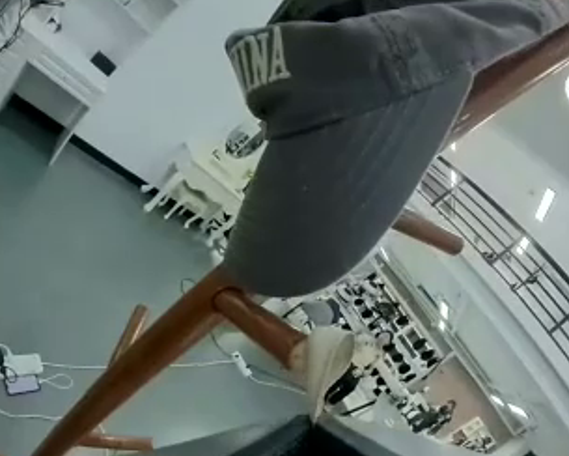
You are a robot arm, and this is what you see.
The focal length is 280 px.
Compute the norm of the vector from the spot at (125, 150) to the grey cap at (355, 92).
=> 3020 mm
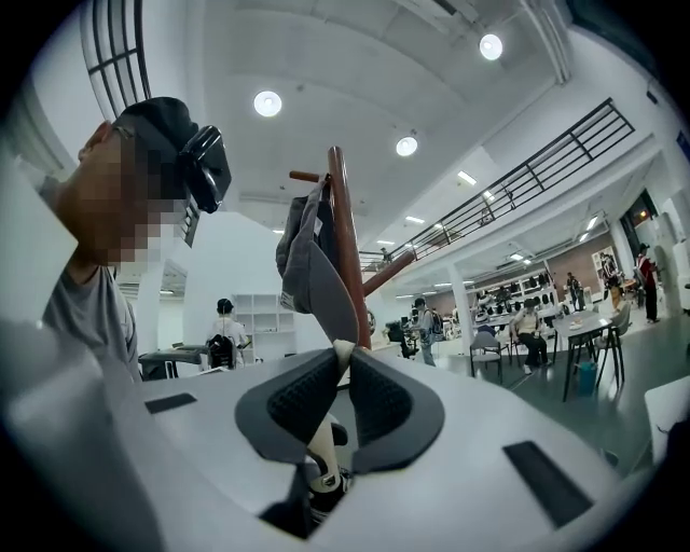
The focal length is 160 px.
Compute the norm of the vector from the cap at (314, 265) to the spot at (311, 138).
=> 4330 mm
